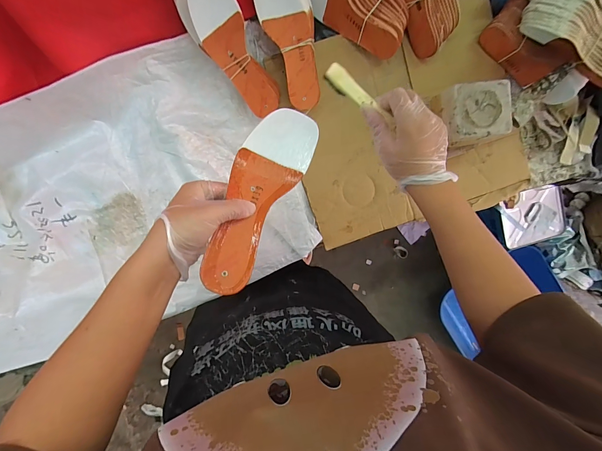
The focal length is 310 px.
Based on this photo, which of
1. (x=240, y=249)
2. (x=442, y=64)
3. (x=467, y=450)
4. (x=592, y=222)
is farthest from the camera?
(x=592, y=222)

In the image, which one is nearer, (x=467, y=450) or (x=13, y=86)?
(x=467, y=450)

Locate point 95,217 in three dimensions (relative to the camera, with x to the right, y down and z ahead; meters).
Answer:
(-0.421, -0.017, 0.631)

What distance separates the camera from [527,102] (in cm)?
63.4

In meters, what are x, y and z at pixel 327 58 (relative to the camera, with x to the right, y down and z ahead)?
(0.056, -0.349, 0.645)

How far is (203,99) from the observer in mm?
629

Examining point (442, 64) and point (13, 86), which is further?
point (442, 64)

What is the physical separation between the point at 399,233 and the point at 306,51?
1047mm

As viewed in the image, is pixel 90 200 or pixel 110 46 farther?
pixel 90 200

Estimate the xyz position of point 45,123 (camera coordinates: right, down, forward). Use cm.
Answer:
(-48.0, -19.2, 57.8)

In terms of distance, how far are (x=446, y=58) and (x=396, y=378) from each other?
70.0 cm

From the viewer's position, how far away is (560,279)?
1.370 meters

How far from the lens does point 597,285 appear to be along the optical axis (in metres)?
1.395

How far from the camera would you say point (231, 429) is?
20.9cm

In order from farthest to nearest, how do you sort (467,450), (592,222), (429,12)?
1. (592,222)
2. (429,12)
3. (467,450)

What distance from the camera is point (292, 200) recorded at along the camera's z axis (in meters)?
0.658

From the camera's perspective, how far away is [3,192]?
605 millimetres

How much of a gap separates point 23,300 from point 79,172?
0.261 m

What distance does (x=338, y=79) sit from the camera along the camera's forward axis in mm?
386

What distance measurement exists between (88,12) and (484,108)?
2.328ft

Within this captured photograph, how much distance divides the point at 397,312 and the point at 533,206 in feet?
2.343

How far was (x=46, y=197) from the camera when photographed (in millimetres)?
615

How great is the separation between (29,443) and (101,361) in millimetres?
73
